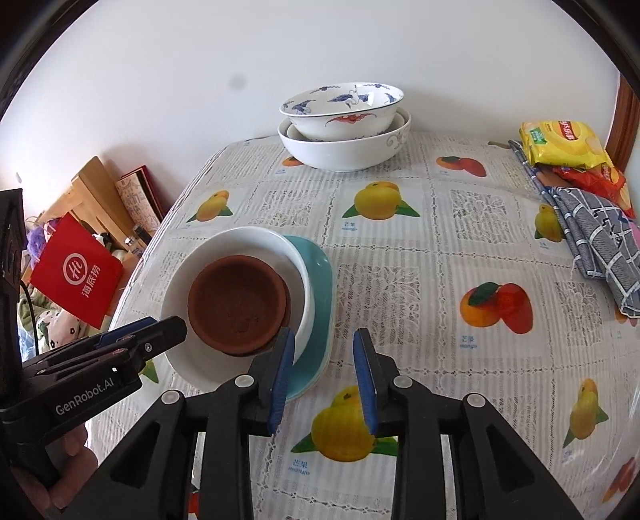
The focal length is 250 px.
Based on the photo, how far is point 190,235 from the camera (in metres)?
0.317

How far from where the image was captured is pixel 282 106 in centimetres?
30.3

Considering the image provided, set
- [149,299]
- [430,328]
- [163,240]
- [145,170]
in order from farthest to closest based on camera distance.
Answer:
[145,170]
[163,240]
[149,299]
[430,328]

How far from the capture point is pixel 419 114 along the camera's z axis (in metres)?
0.371

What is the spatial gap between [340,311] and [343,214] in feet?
0.396

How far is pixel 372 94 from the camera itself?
32.8 centimetres

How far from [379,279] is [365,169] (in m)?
0.188

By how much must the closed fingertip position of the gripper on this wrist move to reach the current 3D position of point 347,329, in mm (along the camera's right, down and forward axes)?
(19, 12, 81)

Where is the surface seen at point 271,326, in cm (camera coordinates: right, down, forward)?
(-3.6, 3.6, 16.1)

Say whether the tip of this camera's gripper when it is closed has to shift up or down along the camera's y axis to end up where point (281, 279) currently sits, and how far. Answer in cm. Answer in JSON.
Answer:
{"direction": "up", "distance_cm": 3.2}

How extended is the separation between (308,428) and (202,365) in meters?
0.094

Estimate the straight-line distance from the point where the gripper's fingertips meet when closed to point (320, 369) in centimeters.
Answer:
3.8

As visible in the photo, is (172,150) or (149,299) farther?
(172,150)

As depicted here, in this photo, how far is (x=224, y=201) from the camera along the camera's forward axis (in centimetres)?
34.5

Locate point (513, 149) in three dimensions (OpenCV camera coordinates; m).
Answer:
(0.365, -0.240, 0.327)

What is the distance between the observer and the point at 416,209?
10.62 inches

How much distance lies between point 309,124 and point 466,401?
1.040 feet

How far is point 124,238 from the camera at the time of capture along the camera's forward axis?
2.102ft

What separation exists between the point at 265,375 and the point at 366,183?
0.280 m

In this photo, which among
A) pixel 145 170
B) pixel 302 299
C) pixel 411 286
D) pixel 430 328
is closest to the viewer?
pixel 302 299

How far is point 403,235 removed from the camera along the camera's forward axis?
10.00 inches

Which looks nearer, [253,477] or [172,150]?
[253,477]

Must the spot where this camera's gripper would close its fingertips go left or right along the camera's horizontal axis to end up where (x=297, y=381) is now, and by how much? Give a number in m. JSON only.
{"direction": "left", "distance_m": 0.019}

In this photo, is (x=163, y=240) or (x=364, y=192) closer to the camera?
(x=364, y=192)

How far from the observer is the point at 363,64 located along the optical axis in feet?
1.034

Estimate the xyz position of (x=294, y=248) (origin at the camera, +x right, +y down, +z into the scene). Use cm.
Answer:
(-2.0, -1.7, 16.2)

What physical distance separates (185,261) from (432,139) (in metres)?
0.430
